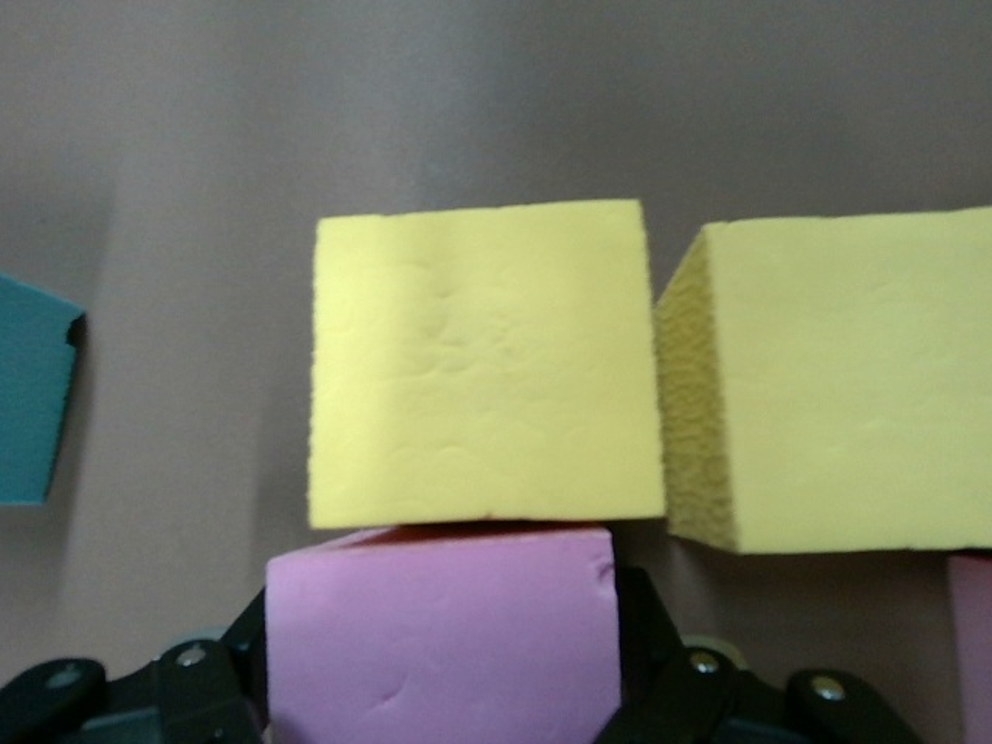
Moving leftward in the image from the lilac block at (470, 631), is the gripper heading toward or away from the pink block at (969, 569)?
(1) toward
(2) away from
(2)
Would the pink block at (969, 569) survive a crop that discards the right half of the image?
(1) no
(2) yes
(1)
